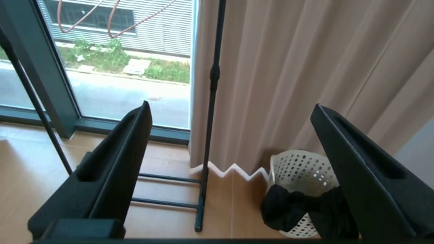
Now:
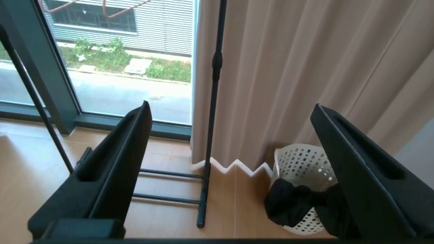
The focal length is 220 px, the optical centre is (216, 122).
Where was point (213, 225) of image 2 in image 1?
[210, 229]
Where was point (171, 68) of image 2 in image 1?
[169, 69]
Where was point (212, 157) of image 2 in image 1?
[210, 161]
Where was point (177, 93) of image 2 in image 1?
[176, 94]
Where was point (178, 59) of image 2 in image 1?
[176, 60]
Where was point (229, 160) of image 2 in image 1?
[227, 165]
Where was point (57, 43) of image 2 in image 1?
[56, 43]
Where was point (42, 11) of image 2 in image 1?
[41, 11]
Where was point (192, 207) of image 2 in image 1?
[191, 211]
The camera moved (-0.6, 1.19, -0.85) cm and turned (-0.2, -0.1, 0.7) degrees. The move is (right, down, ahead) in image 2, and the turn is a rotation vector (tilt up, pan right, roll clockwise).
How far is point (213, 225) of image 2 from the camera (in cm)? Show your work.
Same point in image 1: (210, 229)
Lens distortion: small
Corrected for the turn = (210, 229) rotated by (0.2, 0.1, -0.7) degrees = (212, 228)
Shift in y = 228 - 225 = 3 px, too small to triangulate
Depth: about 115.5 cm
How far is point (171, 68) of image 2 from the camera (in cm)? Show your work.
Same point in image 1: (169, 69)
Lens distortion: small
Corrected for the turn = (169, 69) rotated by (0.2, 0.1, -0.7) degrees = (169, 69)
Shift in x = 169 - 171 = -2 px, too small to triangulate
Depth: about 127.5 cm
